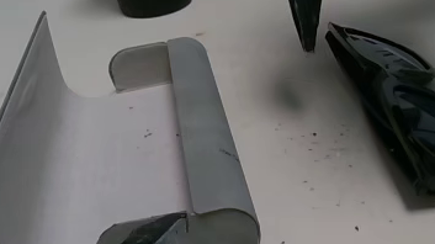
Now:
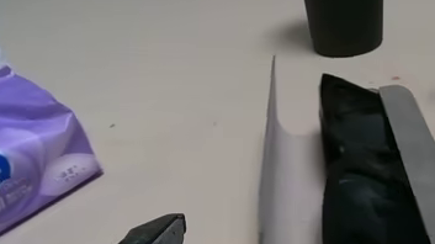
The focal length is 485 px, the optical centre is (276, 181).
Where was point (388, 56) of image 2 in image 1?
[196, 13]
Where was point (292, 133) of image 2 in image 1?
[86, 96]
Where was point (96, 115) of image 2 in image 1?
out of view
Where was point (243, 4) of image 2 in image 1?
out of view
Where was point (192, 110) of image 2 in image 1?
out of view
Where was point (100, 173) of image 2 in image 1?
out of view
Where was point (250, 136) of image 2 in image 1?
hidden
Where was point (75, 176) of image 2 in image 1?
out of view
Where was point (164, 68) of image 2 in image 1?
out of view
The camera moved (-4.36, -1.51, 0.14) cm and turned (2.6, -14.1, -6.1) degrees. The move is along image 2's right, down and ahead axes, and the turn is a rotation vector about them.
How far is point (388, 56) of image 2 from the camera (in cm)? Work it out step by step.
In image 1: (196, 13)
Lens distortion: small
With the camera's turn undone = (196, 13) rotated by (-2.6, 14.1, 6.1) degrees = (333, 37)
Shift in x = 333 − 388 = -55 px
Pixels from centre = 333 − 276 = 57 px
Depth = (focal length × move right − pixels from centre × move ahead) ÷ shift = (485 × (-4.36) − 57 × 0.14) ÷ (-55) = (-2114.6 − 7.98) ÷ (-55) = -2122.58 ÷ (-55) = 38.6 cm
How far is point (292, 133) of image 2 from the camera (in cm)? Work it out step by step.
In image 1: (86, 96)
Lens distortion: small
With the camera's turn undone = (86, 96) rotated by (-2.6, 14.1, 6.1) degrees = (223, 111)
Shift in x = 223 − 292 = -69 px
Pixels from centre = 223 − 276 = -53 px
Depth = (focal length × move right − pixels from centre × move ahead) ÷ shift = (485 × (-4.36) − (-53) × 0.14) ÷ (-69) = (-2114.6 − (-7.42)) ÷ (-69) = -2107.18 ÷ (-69) = 30.5 cm
